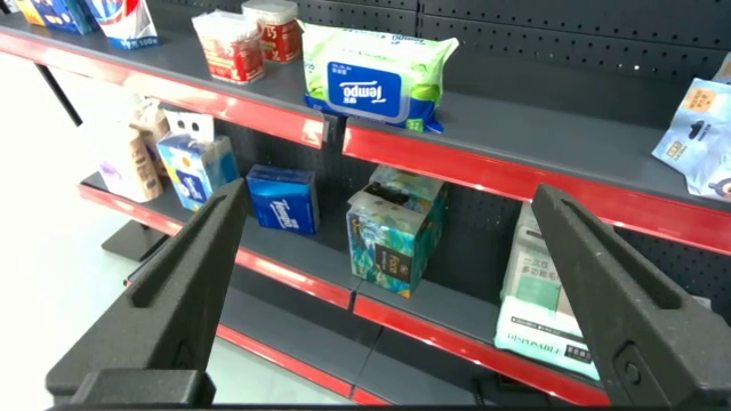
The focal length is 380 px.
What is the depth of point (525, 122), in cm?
48.8
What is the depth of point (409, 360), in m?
1.047
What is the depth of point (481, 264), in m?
0.817
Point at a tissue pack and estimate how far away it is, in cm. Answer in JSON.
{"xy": [282, 193], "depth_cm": 81.6}
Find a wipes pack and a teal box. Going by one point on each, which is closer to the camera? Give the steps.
Wipes pack: pixel (374, 70), depth ≈ 43.6 cm
Teal box: pixel (199, 160), depth ≈ 82.3 cm
Depths: 43.6 < 82.3
Closer to the camera: wipes pack
